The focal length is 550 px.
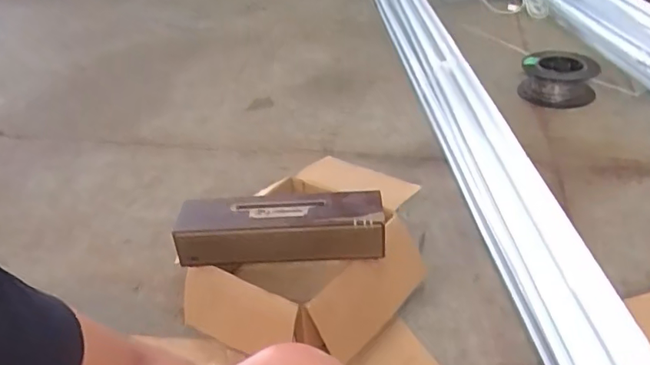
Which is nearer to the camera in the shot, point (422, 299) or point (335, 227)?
point (335, 227)

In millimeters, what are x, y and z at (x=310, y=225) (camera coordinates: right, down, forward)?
(-27, 78, 1000)

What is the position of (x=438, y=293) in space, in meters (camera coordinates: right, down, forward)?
(0.237, 0.232, 1.140)

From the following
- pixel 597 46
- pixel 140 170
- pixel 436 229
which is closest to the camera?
pixel 436 229

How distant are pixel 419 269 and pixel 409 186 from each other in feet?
0.742

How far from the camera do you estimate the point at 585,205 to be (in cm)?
132.9

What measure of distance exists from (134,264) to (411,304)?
69.2 centimetres

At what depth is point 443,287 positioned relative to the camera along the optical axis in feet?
3.748

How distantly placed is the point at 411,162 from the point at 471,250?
0.366 m

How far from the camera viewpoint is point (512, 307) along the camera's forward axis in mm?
1029

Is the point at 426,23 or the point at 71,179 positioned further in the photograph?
the point at 426,23

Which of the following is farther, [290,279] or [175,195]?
[175,195]

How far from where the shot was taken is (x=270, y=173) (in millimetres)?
1560

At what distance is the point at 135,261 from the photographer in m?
1.357

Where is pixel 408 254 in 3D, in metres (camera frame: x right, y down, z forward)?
(0.157, 0.137, 1.029)

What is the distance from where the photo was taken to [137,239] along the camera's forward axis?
4.768 feet

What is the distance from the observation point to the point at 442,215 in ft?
4.179

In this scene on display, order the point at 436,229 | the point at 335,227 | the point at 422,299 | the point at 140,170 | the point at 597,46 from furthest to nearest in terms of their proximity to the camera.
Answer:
the point at 597,46 → the point at 140,170 → the point at 436,229 → the point at 422,299 → the point at 335,227

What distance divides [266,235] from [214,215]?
129 mm

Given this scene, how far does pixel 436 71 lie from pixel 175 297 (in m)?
1.237

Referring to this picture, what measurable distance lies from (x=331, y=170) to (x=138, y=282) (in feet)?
1.673

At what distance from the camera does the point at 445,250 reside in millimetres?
1216

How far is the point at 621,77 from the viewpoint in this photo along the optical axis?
191.5 centimetres
